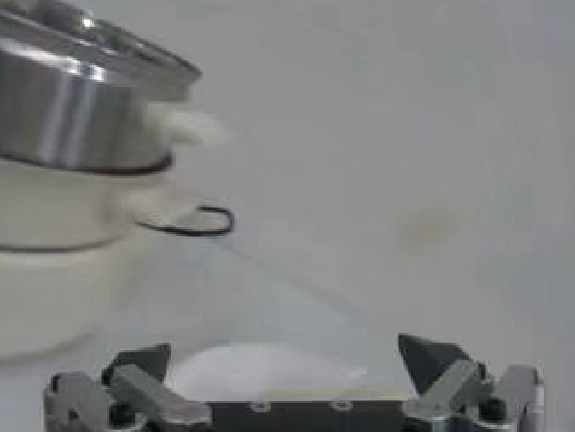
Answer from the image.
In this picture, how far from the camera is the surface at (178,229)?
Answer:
68.2 centimetres.
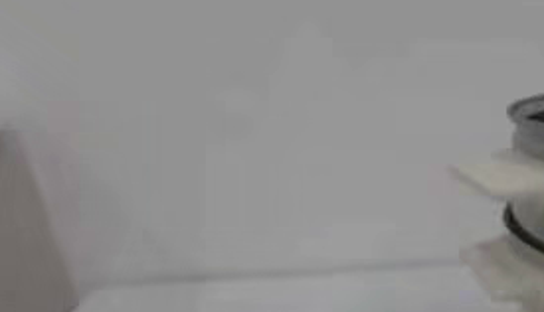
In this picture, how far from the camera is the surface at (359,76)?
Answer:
70.5 centimetres.
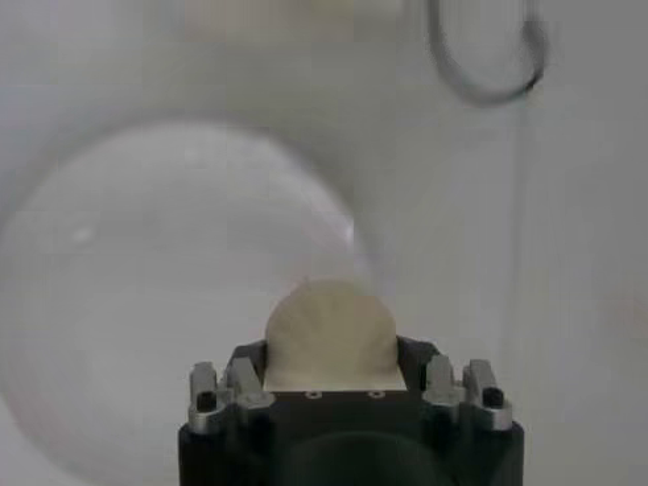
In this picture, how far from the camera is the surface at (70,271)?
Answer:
33.6 centimetres.
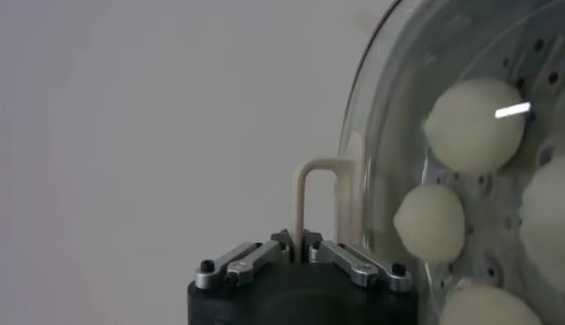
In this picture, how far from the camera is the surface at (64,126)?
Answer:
51.6 centimetres.
